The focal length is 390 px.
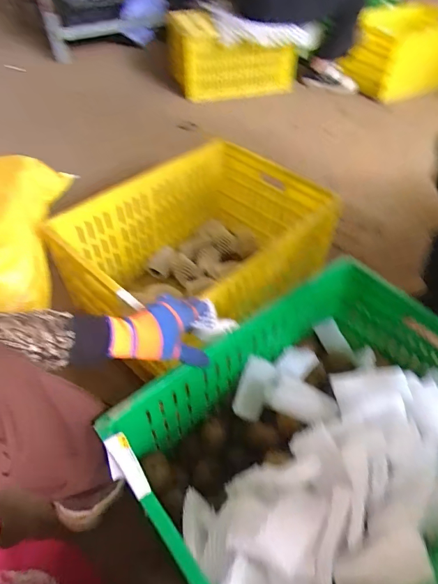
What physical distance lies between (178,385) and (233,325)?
118 millimetres

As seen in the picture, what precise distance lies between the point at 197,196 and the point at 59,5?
3.821 feet

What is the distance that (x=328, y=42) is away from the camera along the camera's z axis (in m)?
1.76

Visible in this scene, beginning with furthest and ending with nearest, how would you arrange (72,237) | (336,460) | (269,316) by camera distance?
(72,237) > (269,316) > (336,460)

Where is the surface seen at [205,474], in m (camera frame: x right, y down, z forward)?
(-0.020, 0.274, 0.585)

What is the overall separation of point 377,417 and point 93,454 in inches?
14.41

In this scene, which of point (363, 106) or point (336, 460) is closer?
point (336, 460)

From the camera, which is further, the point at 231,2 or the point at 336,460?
the point at 231,2

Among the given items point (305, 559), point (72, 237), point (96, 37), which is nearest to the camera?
point (305, 559)

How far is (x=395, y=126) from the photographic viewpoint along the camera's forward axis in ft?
5.07

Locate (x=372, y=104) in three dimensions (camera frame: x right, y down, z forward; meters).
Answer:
(0.646, -0.790, 1.634)

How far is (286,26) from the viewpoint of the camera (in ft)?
5.17

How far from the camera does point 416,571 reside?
369mm

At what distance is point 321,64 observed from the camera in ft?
5.65

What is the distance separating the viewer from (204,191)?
0.94 meters

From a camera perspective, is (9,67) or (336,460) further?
(9,67)

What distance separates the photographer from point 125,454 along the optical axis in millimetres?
449

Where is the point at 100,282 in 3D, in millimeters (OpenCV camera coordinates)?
(-199, -16, 651)

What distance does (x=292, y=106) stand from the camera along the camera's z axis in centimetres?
159.6

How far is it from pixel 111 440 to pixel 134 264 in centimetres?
52.6

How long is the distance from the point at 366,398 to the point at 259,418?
17.3 cm

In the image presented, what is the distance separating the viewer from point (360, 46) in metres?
1.59

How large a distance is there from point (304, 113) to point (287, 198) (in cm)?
85.9
